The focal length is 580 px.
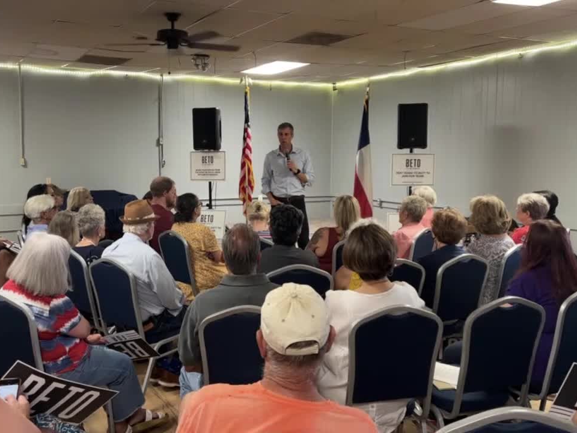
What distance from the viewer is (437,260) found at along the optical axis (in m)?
3.91

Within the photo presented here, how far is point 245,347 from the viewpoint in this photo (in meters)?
2.46

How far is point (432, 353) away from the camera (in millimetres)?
2485

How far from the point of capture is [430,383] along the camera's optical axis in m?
2.54

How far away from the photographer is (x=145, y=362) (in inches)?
173

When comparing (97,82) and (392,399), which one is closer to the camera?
(392,399)

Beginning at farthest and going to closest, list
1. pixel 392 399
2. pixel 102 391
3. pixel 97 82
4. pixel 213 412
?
1. pixel 97 82
2. pixel 392 399
3. pixel 102 391
4. pixel 213 412

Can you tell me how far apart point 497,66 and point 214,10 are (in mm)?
4921

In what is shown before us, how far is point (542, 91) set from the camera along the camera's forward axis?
311 inches

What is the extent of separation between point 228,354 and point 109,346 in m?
0.95

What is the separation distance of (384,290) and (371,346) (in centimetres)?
34

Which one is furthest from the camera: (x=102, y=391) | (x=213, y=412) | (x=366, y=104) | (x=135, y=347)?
(x=366, y=104)

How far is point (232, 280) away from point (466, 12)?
4064 millimetres

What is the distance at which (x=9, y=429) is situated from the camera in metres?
1.38

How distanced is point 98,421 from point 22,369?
1776 mm

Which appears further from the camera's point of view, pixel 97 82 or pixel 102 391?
pixel 97 82

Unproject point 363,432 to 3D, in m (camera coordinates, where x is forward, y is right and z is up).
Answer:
(1.35, 0.17, -0.50)

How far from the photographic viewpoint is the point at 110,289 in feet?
11.6

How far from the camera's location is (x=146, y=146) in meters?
10.3

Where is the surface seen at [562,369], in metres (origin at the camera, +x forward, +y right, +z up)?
(2.85, 1.31, -0.73)

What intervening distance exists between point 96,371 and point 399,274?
2.01 metres

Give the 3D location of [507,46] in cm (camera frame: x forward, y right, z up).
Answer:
(763, 282, 219)

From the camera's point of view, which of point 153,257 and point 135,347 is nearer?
point 135,347
